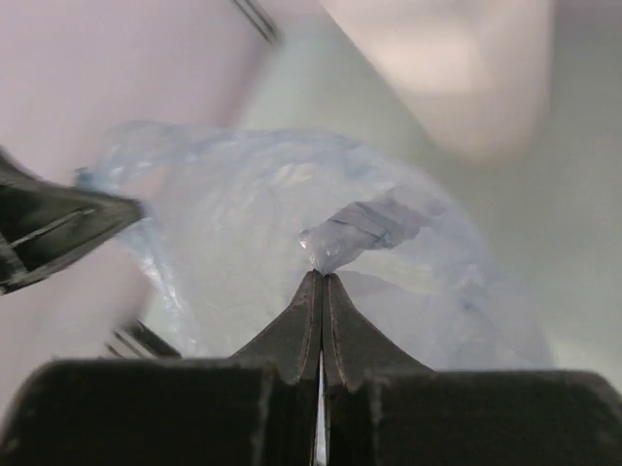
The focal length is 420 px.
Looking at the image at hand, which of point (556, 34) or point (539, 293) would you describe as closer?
point (539, 293)

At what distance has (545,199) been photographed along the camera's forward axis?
1.713 feet

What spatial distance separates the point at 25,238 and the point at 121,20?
1.984 feet

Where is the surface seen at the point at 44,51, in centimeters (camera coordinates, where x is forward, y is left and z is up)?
(66.5, 41.7, 28.4)

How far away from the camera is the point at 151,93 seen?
813 mm

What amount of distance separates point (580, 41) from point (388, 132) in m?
0.294

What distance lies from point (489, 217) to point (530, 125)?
0.437ft

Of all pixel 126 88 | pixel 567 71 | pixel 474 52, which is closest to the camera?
pixel 474 52

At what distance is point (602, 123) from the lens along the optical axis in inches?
20.26

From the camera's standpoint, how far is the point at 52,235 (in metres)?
0.289

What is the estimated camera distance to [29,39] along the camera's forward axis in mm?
646

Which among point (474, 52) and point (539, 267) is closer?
point (474, 52)

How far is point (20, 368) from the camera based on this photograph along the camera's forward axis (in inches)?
29.90

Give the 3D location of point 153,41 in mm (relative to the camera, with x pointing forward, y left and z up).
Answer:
(790, 295, 359)

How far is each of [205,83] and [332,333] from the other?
90.5cm

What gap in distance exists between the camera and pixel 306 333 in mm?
90

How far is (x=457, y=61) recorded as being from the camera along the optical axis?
1.267ft

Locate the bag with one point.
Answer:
[367, 228]
